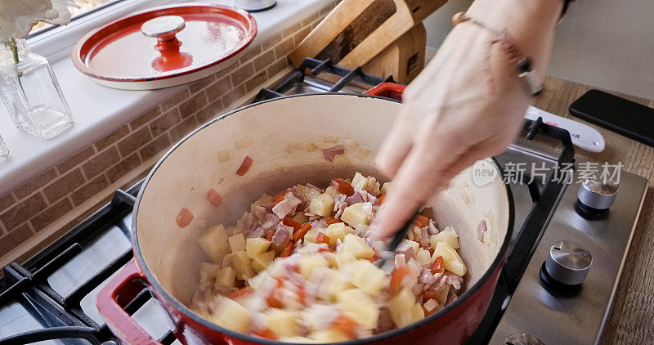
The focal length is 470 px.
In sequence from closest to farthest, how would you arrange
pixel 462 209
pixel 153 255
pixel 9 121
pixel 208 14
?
pixel 153 255 → pixel 462 209 → pixel 9 121 → pixel 208 14

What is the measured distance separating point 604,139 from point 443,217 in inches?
19.6

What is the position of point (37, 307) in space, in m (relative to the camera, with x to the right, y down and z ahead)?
(-0.43, 0.20, 0.70)

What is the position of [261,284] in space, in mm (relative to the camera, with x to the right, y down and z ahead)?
(-85, 146, 617)

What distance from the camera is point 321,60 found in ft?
3.80

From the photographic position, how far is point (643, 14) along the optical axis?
42.6 inches

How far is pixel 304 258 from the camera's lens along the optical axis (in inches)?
24.0

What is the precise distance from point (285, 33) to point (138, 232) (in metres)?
0.77

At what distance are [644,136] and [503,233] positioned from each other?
690 mm

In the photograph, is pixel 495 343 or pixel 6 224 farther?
pixel 6 224

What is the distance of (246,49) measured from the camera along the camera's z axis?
1058 mm

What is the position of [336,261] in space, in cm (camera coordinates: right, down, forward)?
(1, 11, 61)

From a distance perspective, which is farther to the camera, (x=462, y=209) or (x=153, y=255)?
(x=462, y=209)

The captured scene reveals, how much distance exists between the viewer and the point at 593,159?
0.96 m

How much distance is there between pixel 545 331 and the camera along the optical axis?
0.64 meters

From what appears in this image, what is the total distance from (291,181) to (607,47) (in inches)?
34.2

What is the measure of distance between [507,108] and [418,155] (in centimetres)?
9

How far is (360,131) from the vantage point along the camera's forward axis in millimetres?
789

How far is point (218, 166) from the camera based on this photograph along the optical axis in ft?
2.48

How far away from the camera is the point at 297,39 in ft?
4.02

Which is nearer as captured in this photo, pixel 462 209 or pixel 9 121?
pixel 462 209

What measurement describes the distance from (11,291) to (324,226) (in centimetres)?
47

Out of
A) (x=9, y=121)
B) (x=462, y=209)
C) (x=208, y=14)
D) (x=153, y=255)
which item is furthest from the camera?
(x=208, y=14)
